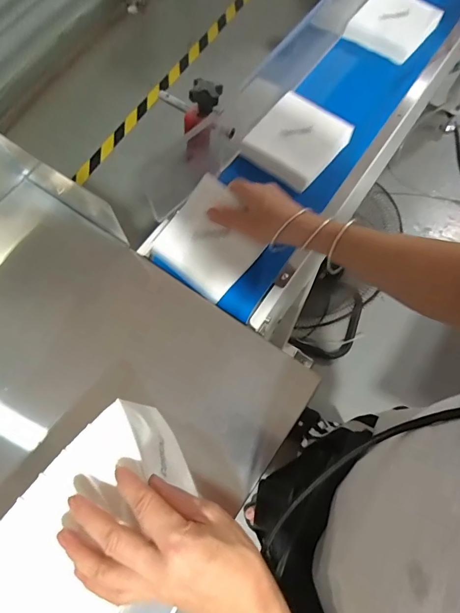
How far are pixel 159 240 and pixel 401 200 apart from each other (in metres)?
1.228

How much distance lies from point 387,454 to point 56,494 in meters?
0.261

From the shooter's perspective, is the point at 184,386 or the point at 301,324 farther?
the point at 301,324

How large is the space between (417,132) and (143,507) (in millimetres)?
1713

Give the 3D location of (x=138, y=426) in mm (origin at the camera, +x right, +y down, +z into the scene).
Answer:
(-83, 110, 356)

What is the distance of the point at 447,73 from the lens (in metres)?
1.425

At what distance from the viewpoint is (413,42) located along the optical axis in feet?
2.336

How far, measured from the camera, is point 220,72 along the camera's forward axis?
180.8 cm

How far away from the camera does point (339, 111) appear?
73.7 cm

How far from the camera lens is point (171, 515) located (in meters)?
0.276

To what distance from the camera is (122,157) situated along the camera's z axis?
5.658ft

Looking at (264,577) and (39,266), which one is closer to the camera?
(264,577)

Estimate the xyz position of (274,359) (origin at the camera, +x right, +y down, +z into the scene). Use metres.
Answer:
(0.054, 0.063, 0.469)

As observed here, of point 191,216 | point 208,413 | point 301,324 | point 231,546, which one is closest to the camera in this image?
point 231,546

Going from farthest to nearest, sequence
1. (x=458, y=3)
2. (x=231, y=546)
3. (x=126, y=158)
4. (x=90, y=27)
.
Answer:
(x=90, y=27) > (x=126, y=158) > (x=458, y=3) > (x=231, y=546)

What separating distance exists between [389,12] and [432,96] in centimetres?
106.6

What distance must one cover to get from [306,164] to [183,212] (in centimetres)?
19.9

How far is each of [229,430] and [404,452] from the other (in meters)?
0.233

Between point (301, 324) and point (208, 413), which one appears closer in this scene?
point (208, 413)

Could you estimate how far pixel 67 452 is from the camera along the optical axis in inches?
12.82

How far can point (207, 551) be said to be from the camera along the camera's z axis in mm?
265

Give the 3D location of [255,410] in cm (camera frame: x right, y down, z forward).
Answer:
(3.0, 12.2, 45.6)

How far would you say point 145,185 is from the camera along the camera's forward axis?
5.864ft
